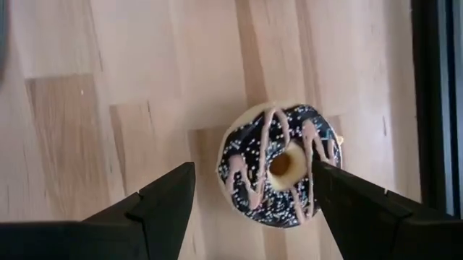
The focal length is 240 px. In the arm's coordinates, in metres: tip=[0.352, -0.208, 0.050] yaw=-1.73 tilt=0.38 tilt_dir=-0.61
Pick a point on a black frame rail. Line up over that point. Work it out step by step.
Black frame rail: pixel (434, 102)
Where the gripper would land: (245, 162)
Offset right in the picture ~ 0.153 m
Offset up in the picture ~ 0.040 m
Picture right, in the arm's axes = (cos(yaw), sin(yaw)) = (cos(-1.73), sin(-1.73)) = (-0.159, -0.987)
Picture up, in the arm's axes = (-sin(yaw), cos(yaw)) = (0.987, -0.159)
Move = offset right * picture right + offset up * picture up = 0.153 * (-0.159, -0.987) + 0.040 * (0.987, -0.159) = (0.015, -0.157) m
New position = tip + move = (0.352, -0.208) + (0.015, -0.157) = (0.367, -0.365) m
Distance to move = sqrt(0.015**2 + (-0.157)**2) = 0.158 m
Lined up before the move (within 0.02 m)? 0.158 >= 0.02, so no
